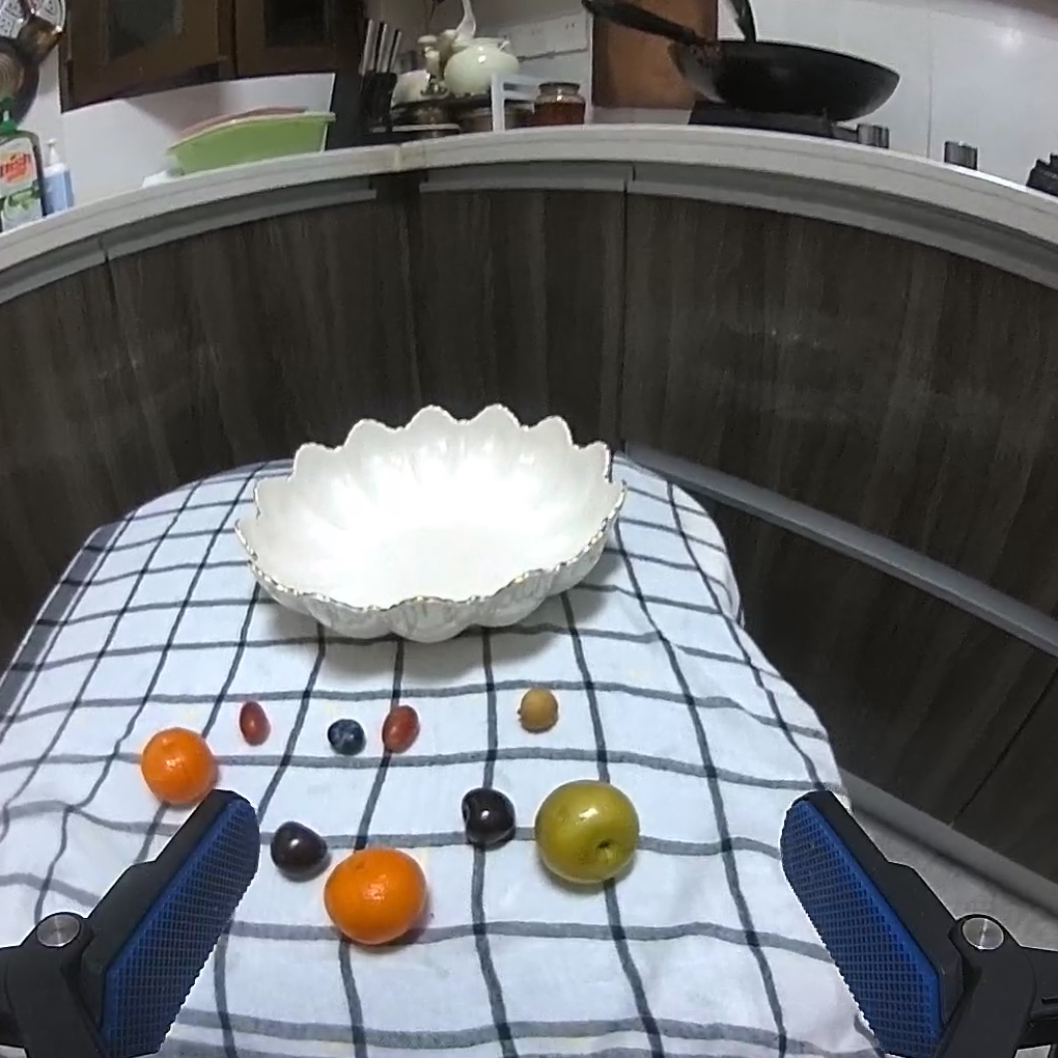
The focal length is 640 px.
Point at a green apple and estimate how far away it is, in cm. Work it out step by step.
Location: (585, 834)
Edge pixels: (533, 834), (639, 834)
Size in pixels = 639 - 533 = 106 px
True size ≈ 4.7 cm
Depth = focal length * true size / size in pixels = 640 * 4.7 / 106 = 28.4 cm
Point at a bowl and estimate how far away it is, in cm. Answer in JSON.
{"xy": [428, 522], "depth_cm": 53.7}
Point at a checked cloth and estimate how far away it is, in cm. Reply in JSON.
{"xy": [615, 977], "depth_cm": 24.1}
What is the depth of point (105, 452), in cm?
63.9
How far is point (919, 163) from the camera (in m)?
0.353
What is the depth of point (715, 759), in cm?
33.2
